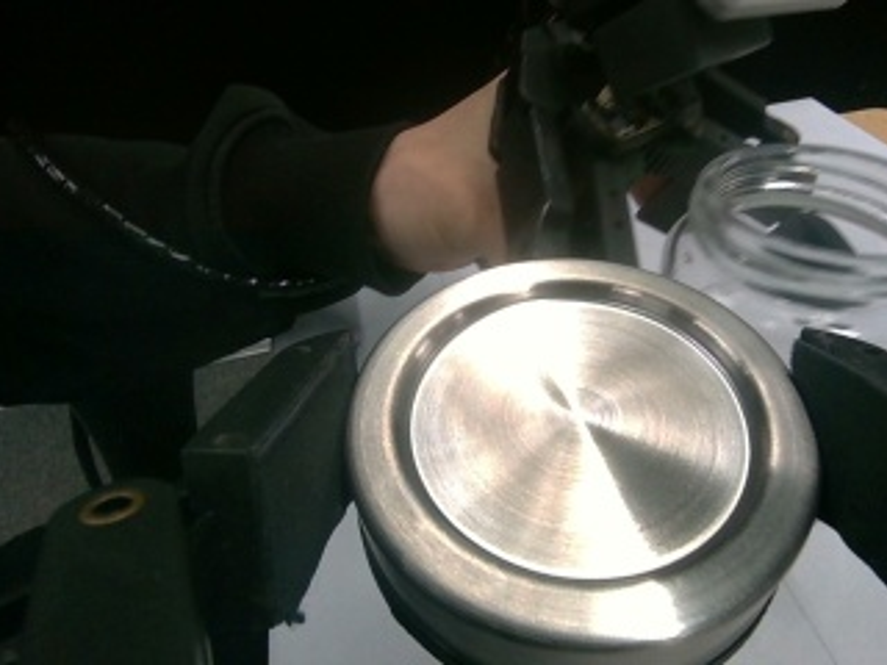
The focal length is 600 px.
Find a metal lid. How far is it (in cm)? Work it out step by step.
Pixel: (580, 458)
Edge pixels: (350, 462), (816, 462)
Size in pixels = 816 − 350 = 466 px
Real size ≈ 6.1 cm
Depth = focal length × real size / size in pixels = 600 × 6.1 / 466 = 7.9 cm
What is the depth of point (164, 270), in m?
0.268
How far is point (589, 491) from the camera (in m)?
0.077
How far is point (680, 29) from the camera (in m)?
0.140
